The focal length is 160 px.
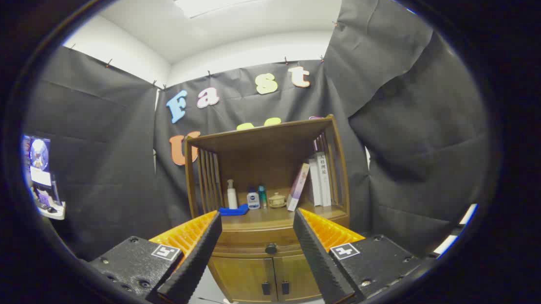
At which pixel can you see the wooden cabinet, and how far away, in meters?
(248, 240), 0.448 meters

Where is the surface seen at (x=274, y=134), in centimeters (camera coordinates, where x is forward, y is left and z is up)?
(64.0, -1.6, 8.0)

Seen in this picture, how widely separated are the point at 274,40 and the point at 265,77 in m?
1.284

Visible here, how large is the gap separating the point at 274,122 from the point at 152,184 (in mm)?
1194

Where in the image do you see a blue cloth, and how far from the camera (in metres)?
(237,211), 0.668 metres

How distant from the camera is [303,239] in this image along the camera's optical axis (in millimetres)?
113

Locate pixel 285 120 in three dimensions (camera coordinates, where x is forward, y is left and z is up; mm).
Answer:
(1260, -126, 292)

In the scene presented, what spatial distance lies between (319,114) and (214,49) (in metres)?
2.240

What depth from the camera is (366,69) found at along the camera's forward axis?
791 millimetres

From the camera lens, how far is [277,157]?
0.860m

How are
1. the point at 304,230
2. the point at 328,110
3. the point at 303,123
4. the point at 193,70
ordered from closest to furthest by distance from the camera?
1. the point at 304,230
2. the point at 303,123
3. the point at 328,110
4. the point at 193,70

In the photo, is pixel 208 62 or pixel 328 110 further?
pixel 208 62

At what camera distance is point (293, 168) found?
844 millimetres

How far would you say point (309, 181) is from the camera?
713mm

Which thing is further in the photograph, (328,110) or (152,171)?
(328,110)

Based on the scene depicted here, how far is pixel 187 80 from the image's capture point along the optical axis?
146.8 cm

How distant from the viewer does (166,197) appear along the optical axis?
41.60 inches

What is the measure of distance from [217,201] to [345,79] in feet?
4.590

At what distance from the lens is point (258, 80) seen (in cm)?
140.3
